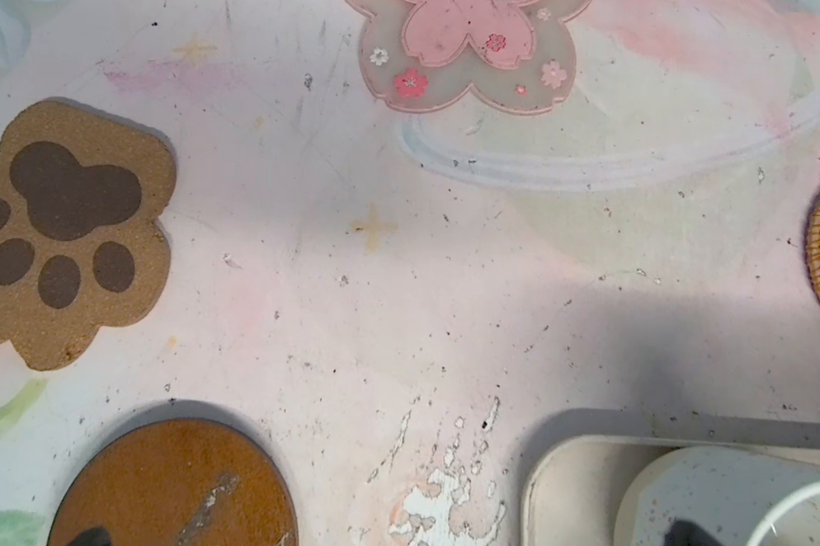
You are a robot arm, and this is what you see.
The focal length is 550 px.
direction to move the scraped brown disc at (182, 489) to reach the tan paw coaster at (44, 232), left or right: left
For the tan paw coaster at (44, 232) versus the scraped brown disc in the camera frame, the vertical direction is up.
